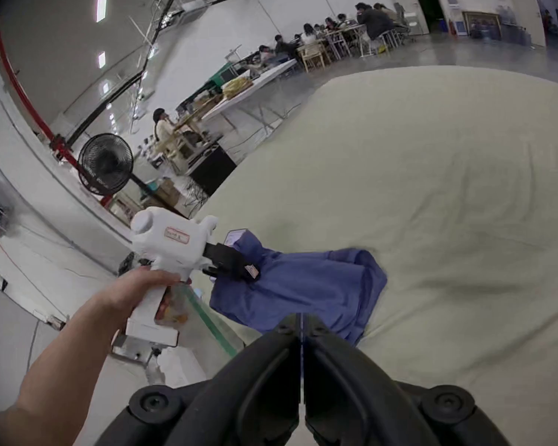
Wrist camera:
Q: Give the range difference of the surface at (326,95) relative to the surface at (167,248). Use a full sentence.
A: The distance from the camera to the surface at (326,95) exceeds that to the surface at (167,248) by 76.5 centimeters.
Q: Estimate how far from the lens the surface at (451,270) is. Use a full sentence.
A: The surface at (451,270) has a depth from the camera of 25.5 centimeters.
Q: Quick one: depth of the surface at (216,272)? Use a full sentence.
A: The range from the camera to the surface at (216,272) is 34.4 centimeters.
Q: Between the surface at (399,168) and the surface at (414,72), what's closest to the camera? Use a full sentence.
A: Of the surface at (399,168) and the surface at (414,72), the camera is closer to the surface at (399,168).
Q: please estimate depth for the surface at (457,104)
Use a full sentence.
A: In camera coordinates, the surface at (457,104) has a depth of 45.7 centimeters.
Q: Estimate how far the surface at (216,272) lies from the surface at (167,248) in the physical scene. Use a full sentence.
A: The direct distance between the surface at (167,248) and the surface at (216,272) works out to 10.1 centimeters.
